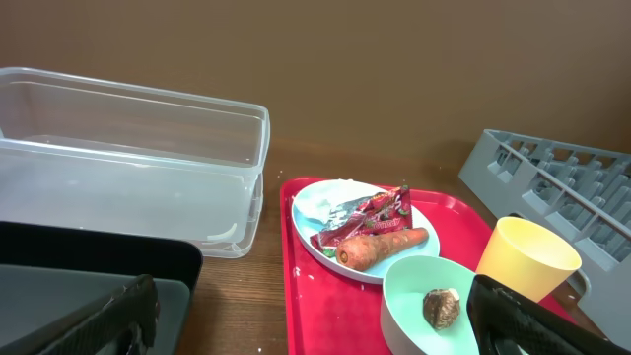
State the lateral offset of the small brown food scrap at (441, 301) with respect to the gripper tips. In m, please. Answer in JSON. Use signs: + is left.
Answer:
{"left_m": -0.114}
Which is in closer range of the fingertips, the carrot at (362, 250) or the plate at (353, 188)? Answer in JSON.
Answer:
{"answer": "carrot"}
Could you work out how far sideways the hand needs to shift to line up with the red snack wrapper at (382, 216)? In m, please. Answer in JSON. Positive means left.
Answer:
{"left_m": -0.077}
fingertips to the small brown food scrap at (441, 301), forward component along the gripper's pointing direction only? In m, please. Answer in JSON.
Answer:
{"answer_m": 0.141}
